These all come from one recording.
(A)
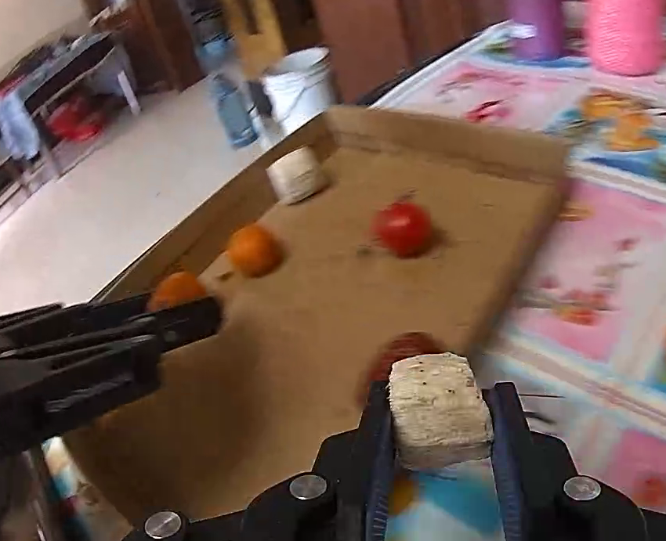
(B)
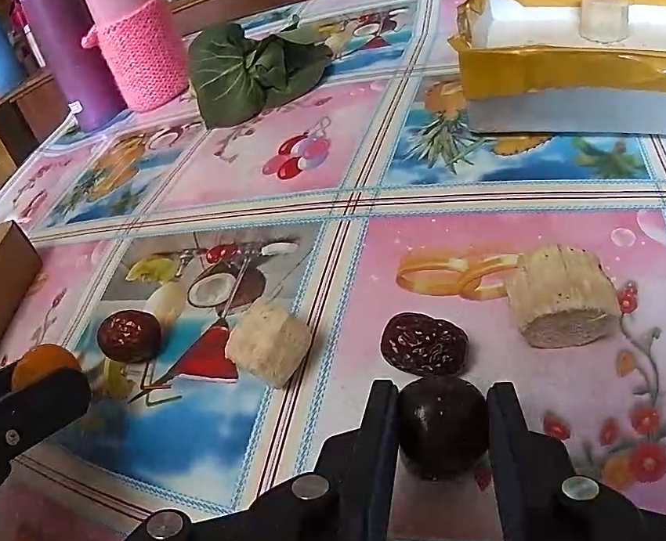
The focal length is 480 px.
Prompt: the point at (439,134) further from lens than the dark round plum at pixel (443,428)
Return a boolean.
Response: True

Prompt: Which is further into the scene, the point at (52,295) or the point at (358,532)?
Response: The point at (52,295).

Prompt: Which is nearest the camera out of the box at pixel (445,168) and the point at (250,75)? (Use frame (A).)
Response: The box at pixel (445,168).

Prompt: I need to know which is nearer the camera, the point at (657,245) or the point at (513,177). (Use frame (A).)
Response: The point at (657,245).

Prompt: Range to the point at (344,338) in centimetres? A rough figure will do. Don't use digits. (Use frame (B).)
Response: Seventeen centimetres.

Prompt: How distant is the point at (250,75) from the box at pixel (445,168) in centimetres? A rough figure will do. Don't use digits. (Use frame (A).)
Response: Two hundred thirty-three centimetres.

